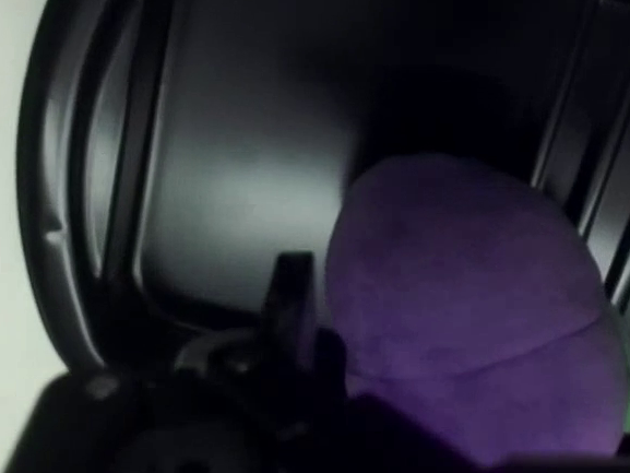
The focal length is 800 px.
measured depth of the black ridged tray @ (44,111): 0.206 m
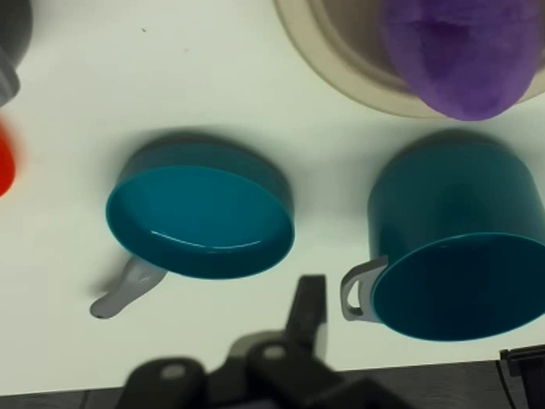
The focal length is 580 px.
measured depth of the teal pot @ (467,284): 0.375 m
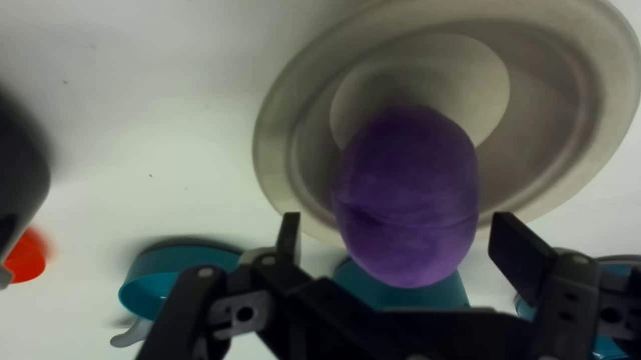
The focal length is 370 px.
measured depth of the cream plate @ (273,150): 0.163 m
